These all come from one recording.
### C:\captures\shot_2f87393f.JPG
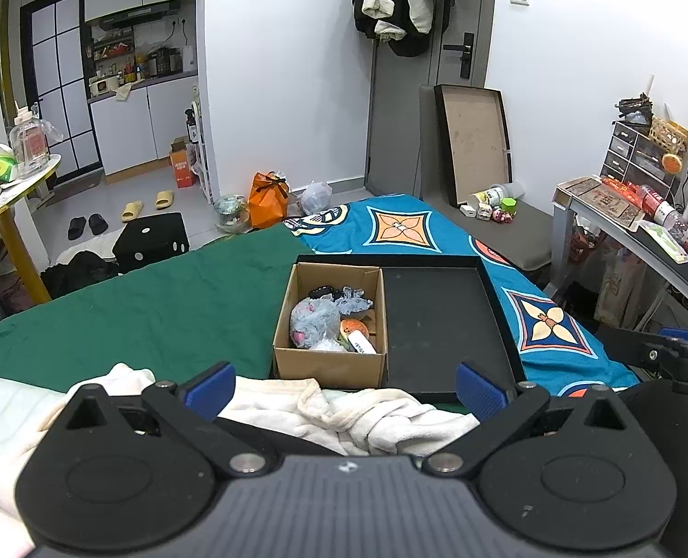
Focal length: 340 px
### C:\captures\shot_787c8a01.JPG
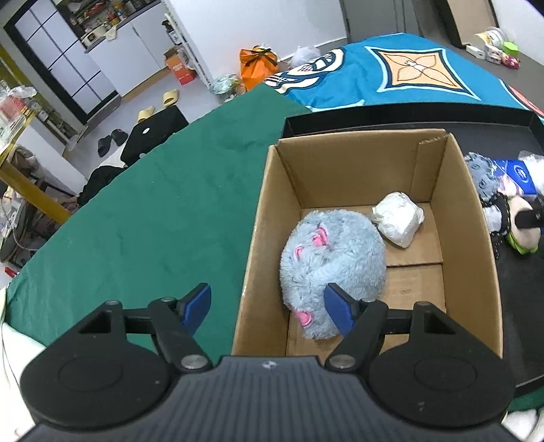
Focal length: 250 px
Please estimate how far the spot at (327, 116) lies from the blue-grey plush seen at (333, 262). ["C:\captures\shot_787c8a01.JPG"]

23.5 cm

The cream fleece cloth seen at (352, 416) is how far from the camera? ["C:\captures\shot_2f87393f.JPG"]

37.8 cm

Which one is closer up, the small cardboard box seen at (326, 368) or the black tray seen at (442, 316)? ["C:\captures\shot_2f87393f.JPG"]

the small cardboard box

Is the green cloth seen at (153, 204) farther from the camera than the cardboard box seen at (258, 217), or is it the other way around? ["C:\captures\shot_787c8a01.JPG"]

the green cloth

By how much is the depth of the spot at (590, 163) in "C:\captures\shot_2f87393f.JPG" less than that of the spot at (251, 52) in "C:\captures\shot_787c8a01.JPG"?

18.7 cm

